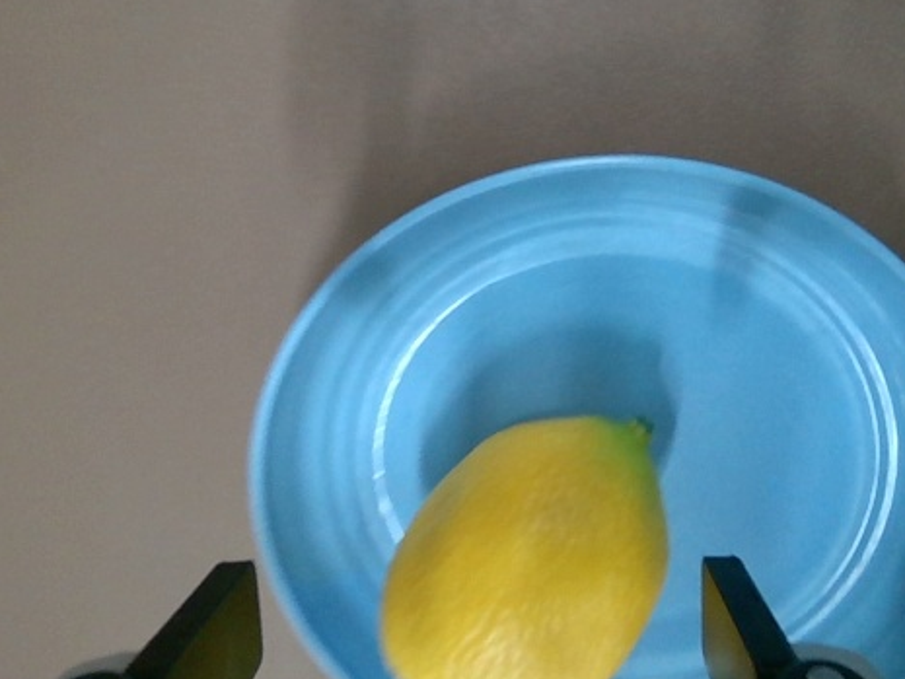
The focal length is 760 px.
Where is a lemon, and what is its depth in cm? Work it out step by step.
Position in the image: (528, 576)
Edge pixels: (421, 507), (644, 627)
Size in the image = sqrt((644 - 421)^2 + (627 - 507)^2) = 253 px
Actual size: about 5.8 cm
Distance from the camera = focal length * actual size / size in the image = 760 * 5.8 / 253 = 17.4 cm
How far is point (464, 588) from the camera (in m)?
0.161
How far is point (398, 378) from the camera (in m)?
0.206
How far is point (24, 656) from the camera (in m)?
0.263
